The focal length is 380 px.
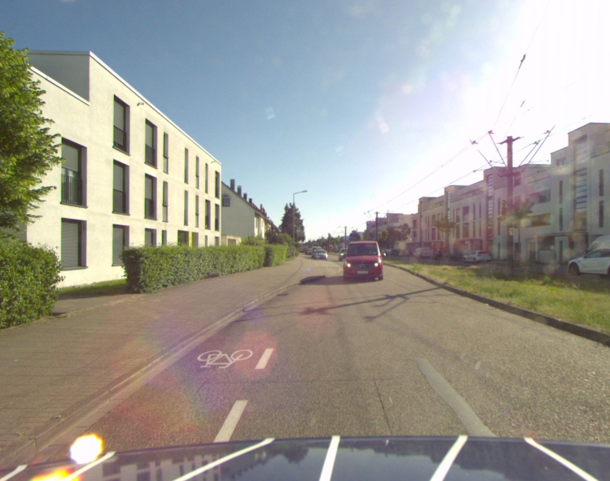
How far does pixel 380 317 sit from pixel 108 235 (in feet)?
43.1

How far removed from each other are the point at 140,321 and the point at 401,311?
19.8 ft

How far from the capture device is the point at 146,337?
7101 mm

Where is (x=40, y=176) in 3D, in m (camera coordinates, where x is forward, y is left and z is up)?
(7.57, 4.93, 1.20)

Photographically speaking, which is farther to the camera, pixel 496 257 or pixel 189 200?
pixel 496 257

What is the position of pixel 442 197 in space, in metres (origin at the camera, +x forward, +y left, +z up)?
(74.86, -28.37, 8.62)

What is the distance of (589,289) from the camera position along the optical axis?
1241 cm

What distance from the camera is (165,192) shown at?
2304 centimetres

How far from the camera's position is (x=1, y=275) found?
6.94 m

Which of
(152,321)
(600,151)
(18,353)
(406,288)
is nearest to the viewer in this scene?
(18,353)

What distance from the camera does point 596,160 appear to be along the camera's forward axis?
105ft

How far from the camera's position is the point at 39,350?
6.16 metres

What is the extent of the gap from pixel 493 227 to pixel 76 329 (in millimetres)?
45915

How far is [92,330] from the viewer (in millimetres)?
7621

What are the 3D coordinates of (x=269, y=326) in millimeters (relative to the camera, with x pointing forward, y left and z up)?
(8226, 745, -1887)

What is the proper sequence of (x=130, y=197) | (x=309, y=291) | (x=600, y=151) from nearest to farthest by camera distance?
1. (x=309, y=291)
2. (x=130, y=197)
3. (x=600, y=151)

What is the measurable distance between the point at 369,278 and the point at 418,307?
9.36m

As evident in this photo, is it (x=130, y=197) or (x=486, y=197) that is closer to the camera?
(x=130, y=197)

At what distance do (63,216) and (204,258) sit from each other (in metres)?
5.28

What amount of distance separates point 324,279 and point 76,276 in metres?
11.3

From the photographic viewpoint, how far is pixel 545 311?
744 cm

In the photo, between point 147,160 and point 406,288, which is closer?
point 406,288

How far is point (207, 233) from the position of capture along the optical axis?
99.9 ft
